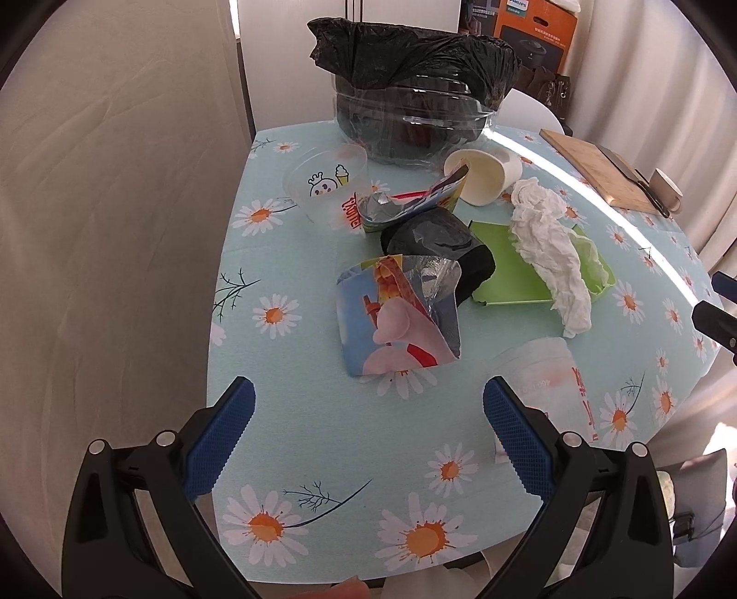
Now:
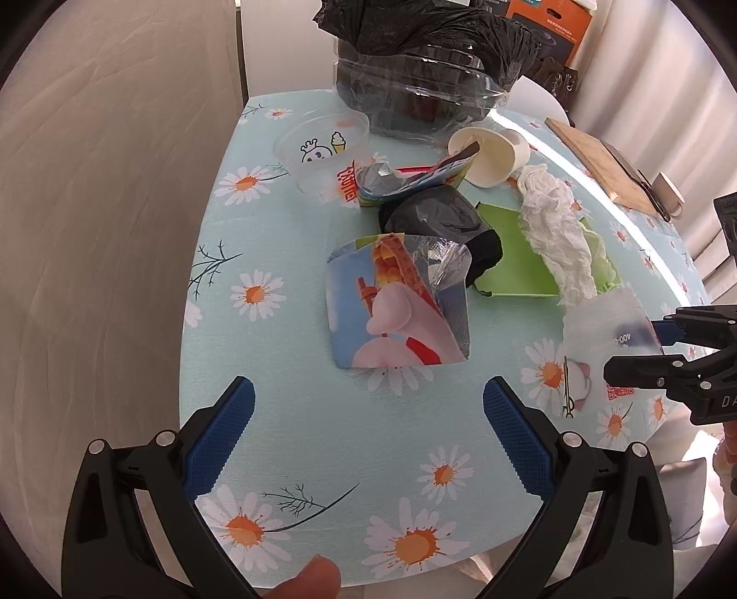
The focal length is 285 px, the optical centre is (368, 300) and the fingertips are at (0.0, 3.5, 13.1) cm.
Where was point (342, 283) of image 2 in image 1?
[350, 301]
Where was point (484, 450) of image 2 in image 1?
[487, 447]
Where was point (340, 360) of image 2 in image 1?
[351, 369]
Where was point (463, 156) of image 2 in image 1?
[453, 180]
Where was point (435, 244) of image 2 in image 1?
[430, 262]
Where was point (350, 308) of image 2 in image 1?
[358, 323]
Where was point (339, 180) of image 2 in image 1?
[344, 210]
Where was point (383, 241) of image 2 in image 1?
[382, 262]
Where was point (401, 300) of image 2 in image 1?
[400, 312]
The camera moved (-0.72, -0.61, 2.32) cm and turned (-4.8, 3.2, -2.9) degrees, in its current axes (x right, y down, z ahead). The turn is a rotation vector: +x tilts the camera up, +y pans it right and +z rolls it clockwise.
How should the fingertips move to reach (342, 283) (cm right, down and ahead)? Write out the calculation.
Match in image 1: (350, 301)
Lens distortion: small
With the camera's turn undone = (350, 301) rotated by (4.8, -3.2, 2.9) degrees = (334, 276)
Disparity in x = 334 − 342 = -8 px, too small to triangulate
Depth ≈ 16.6 cm
Right of the camera = (x − centre x) × depth / focal length = (342 − 368) × 16.6 / 285 = -1.5 cm
Down from the camera = (y − centre y) × depth / focal length = (283 − 300) × 16.6 / 285 = -1.0 cm
From the fingertips = (right, down, depth) − fingertips = (-1.5, -1.0, 16.6) − (0.0, 3.5, 13.1) = (-1.5, -4.5, 3.5) cm
Between the fingers? no
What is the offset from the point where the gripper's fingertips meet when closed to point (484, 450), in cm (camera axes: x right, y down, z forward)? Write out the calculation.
Match in image 1: (487, 447)
Lens distortion: large, but it mostly cancels out here
With the camera's turn undone = (487, 447) rotated by (4.8, -3.2, 2.9) degrees = (458, 420)
Disparity in y = 420 − 450 = -30 px
Pixels from centre = 420 − 300 = 120 px
Depth = (focal length × move down − pixels from centre × move ahead) / disparity = (285 × (-0.61) − 120 × 2.32) / (-30) = (-173.85 − 278.4) / (-30) = -452.25 / (-30) = 15.1 cm
Right of the camera ≈ 7.3 cm
Down from the camera ≈ 9.5 cm
From the fingertips = (right, down, depth) − fingertips = (7.3, 9.5, 15.1) − (0.0, 3.5, 13.1) = (7.3, 6.0, 2.0) cm
Between the fingers? no
